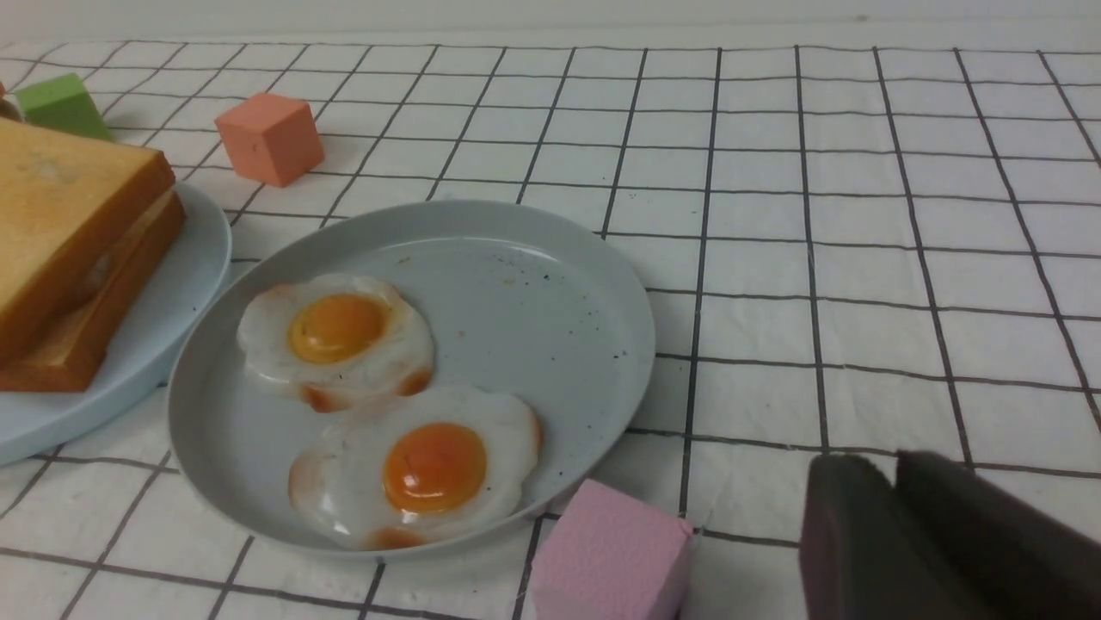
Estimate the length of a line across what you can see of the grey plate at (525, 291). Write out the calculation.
Actual span ≈ 18.7 cm
Opposite edges: (174, 450), (651, 314)
Span in pixels = sqrt((651 - 174)^2 + (450 - 314)^2) = 496 px
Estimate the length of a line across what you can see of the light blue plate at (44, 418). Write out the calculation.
Actual span ≈ 13.9 cm
Opposite edges: (21, 458), (226, 219)
Span in pixels = sqrt((226 - 21)^2 + (458 - 219)^2) = 315 px
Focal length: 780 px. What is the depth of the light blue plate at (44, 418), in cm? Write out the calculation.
Depth = focal length * actual span / span in pixels = 780 * 13.9 / 315 = 34.4 cm
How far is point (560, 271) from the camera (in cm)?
35.6
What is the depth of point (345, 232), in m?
0.37
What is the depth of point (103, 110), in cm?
50.4
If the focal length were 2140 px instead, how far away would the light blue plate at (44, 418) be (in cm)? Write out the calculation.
Depth = focal length * actual span / span in pixels = 2140 * 13.9 / 315 = 94.4 cm
